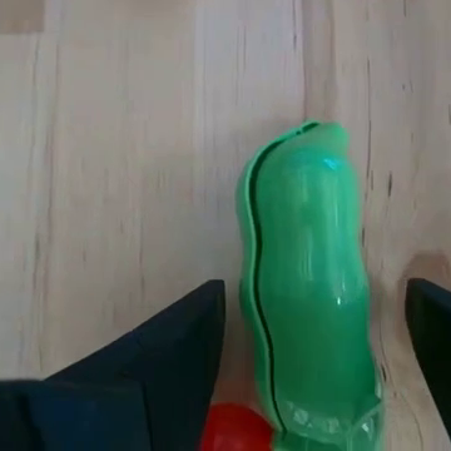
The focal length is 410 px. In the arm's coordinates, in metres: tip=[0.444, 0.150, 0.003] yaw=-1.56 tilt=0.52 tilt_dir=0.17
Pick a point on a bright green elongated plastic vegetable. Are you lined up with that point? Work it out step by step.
Bright green elongated plastic vegetable: pixel (303, 277)
Where the gripper would land: (321, 296)
Error right in the image ≈ -0.004 m
Error up in the image ≈ 0.005 m
Image right, in the arm's axes = (cos(yaw), sin(yaw)) = (cos(-1.56), sin(-1.56)) = (0.011, -1.000)
Image up, in the arm's axes = (-sin(yaw), cos(yaw)) = (1.000, 0.011)
Move = error right · image right + error up · image up = -0.004 · (0.011, -1.000) + 0.005 · (1.000, 0.011) = (0.005, 0.004) m
New position = tip + move = (0.444, 0.150) + (0.005, 0.004) = (0.449, 0.154) m
Length of the move = √(0.005² + 0.004²) = 0.006 m
Lined up (within 0.02 m)? 0.006 < 0.02, so yes
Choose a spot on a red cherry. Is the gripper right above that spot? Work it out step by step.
Red cherry: pixel (237, 427)
Where the gripper would land: (321, 296)
Error right in the image ≈ -0.022 m
Error up in the image ≈ -0.034 m
Image right, in the arm's axes = (cos(yaw), sin(yaw)) = (cos(-1.56), sin(-1.56)) = (0.011, -1.000)
Image up, in the arm's axes = (-sin(yaw), cos(yaw)) = (1.000, 0.011)
Move = error right · image right + error up · image up = -0.022 · (0.011, -1.000) + (-0.034) · (1.000, 0.011) = (-0.034, 0.022) m
New position = tip + move = (0.444, 0.150) + (-0.034, 0.022) = (0.410, 0.172) m
Length of the move = √((-0.034)² + 0.022²) = 0.040 m
Lined up (within 0.02 m)? 0.040 ≥ 0.02, so no
